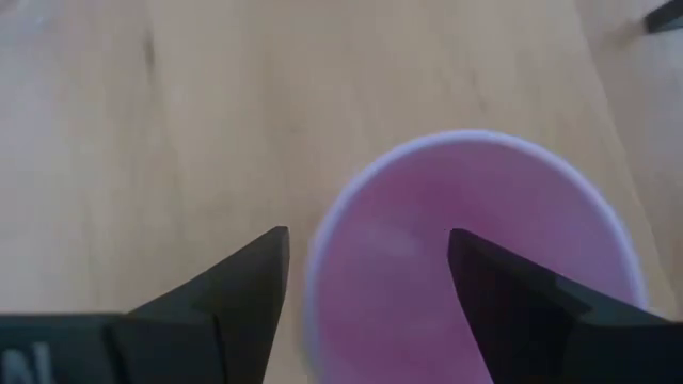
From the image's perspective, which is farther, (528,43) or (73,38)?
(528,43)

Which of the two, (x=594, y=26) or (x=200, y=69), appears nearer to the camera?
(x=200, y=69)

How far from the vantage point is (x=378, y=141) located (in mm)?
175

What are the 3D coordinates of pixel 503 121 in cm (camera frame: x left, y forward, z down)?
(-8.6, 18.3, -3.9)

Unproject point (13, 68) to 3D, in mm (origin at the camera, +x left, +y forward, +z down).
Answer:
(155, 161, -59)

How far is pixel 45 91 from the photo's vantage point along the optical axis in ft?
0.529

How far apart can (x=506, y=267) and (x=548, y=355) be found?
19 millimetres

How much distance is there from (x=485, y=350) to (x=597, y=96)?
0.177m

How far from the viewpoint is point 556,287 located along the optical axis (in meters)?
0.068

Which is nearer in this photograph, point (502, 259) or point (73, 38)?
point (502, 259)

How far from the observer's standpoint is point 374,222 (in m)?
0.156

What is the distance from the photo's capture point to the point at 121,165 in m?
0.161

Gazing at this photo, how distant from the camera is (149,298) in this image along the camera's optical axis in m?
0.155

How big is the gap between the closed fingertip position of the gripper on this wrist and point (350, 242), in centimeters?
4.6

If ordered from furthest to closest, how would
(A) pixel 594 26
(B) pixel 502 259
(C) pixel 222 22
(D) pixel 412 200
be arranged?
(A) pixel 594 26, (C) pixel 222 22, (D) pixel 412 200, (B) pixel 502 259

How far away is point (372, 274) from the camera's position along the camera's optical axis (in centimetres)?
15.6

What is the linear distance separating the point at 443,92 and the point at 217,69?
117mm

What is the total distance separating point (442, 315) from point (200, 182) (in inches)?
5.09

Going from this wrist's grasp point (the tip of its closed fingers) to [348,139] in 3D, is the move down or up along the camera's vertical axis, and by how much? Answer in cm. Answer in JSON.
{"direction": "up", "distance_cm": 4.6}

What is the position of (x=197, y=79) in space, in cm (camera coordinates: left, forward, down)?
(7.1, 16.9, -5.6)

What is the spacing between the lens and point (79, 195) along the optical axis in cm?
15.7

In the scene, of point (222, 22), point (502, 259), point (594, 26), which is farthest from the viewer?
point (594, 26)

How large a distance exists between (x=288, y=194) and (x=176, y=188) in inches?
2.07

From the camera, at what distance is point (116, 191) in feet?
0.521

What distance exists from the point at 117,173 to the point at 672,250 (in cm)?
28.6

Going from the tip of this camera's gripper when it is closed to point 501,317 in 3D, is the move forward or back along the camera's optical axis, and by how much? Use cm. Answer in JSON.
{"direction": "back", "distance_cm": 3.2}

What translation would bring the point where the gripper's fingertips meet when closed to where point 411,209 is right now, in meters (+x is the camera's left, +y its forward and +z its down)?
(-0.020, 0.046, -0.011)
